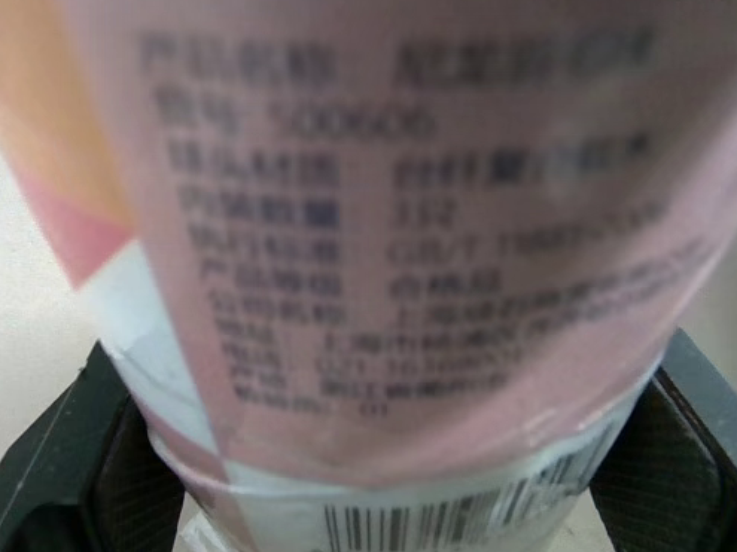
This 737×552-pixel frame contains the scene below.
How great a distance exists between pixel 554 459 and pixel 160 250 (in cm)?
4.5

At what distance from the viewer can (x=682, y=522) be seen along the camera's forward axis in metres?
0.065

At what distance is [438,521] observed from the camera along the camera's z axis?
0.058 meters

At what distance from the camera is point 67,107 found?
45mm

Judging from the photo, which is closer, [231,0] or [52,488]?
[231,0]

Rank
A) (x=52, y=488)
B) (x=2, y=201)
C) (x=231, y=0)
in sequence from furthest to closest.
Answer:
(x=2, y=201) → (x=52, y=488) → (x=231, y=0)

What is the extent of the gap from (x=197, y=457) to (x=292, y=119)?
0.038m

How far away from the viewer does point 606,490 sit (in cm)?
7.6

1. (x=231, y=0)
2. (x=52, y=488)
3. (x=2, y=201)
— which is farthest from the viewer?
(x=2, y=201)

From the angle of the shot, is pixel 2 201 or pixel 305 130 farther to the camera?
pixel 2 201

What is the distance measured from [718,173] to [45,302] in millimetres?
119

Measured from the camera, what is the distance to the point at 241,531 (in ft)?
0.210

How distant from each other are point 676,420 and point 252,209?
0.050m

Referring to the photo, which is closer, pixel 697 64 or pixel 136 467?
pixel 697 64

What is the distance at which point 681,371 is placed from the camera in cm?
6.8

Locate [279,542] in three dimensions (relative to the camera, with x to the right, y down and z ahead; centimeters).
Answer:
(-0.9, 2.8, 6.1)

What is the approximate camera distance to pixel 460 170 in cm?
4.3

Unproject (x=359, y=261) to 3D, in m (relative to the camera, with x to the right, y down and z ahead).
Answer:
(-0.001, -0.001, 0.046)

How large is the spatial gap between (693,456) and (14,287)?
12.3 cm

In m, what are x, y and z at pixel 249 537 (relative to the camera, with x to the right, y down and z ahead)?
(-0.013, 0.029, 0.064)

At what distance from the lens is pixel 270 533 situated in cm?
6.1

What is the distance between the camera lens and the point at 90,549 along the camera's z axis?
5.9 cm
